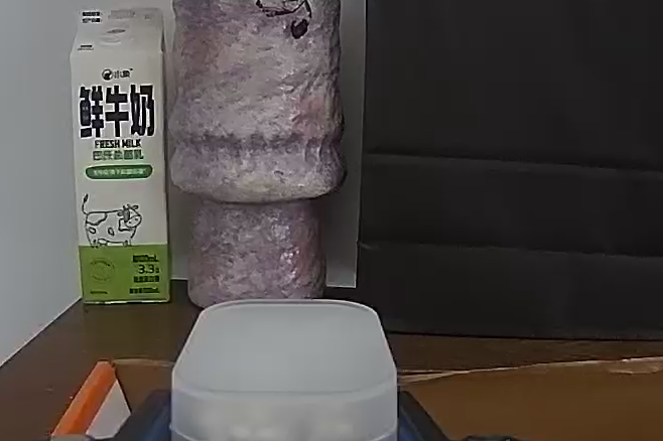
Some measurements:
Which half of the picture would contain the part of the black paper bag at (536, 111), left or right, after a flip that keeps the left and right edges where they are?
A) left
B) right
B)

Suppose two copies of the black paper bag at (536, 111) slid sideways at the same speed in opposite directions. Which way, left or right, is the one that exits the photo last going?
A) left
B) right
A)

